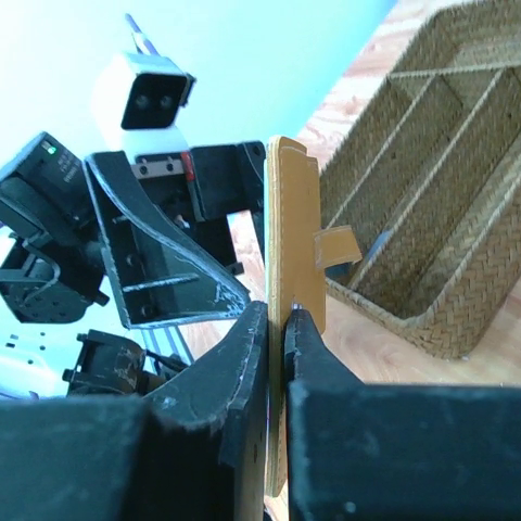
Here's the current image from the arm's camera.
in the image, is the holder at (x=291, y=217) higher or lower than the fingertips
Higher.
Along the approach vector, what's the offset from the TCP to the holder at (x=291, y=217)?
0.008 m.
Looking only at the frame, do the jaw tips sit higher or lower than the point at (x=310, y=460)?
Higher.
